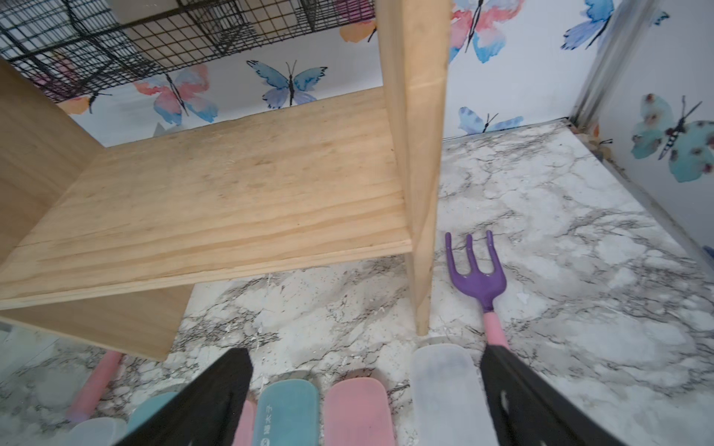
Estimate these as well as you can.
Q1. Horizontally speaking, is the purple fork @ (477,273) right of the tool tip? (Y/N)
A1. Y

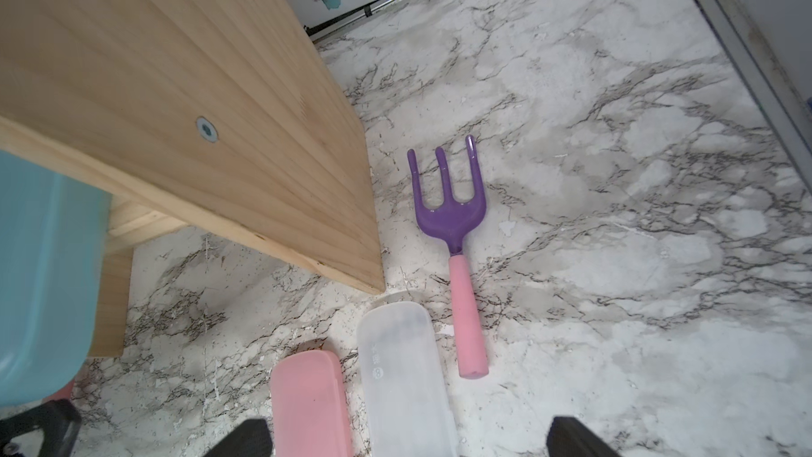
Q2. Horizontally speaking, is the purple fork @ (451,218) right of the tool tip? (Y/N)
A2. Y

